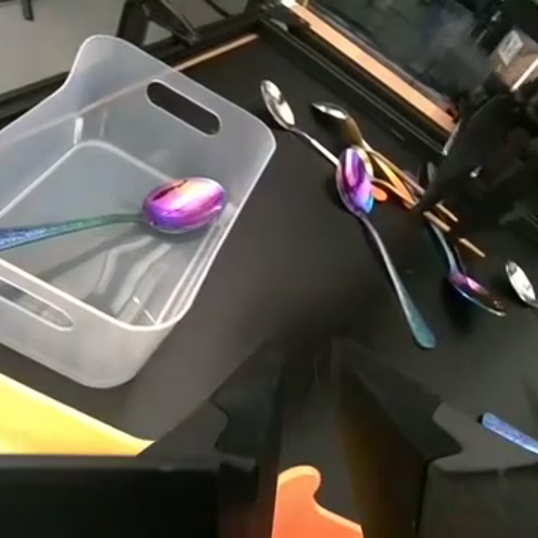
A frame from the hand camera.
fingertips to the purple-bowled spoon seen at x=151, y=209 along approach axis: 22.3 cm
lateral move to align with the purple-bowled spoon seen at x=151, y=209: 8.3 cm left
